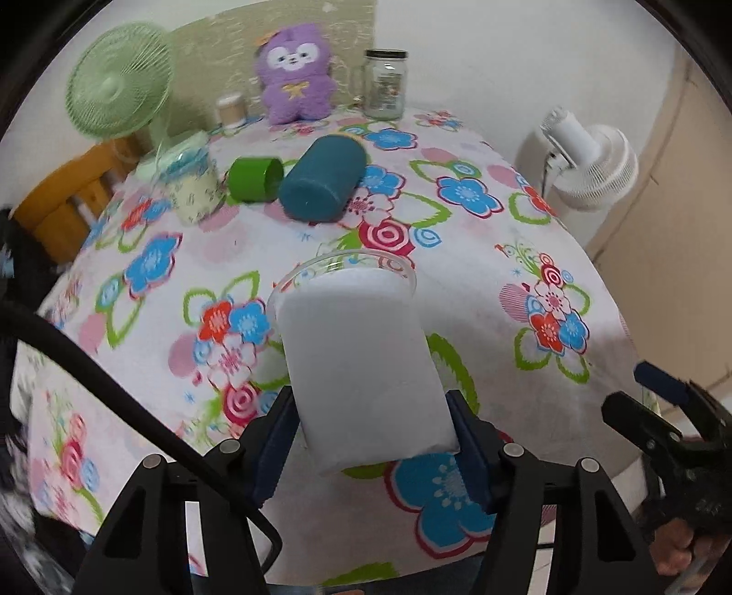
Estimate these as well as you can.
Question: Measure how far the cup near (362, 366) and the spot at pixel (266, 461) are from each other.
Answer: 4.7 centimetres

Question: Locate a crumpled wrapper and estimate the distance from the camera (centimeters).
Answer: not found

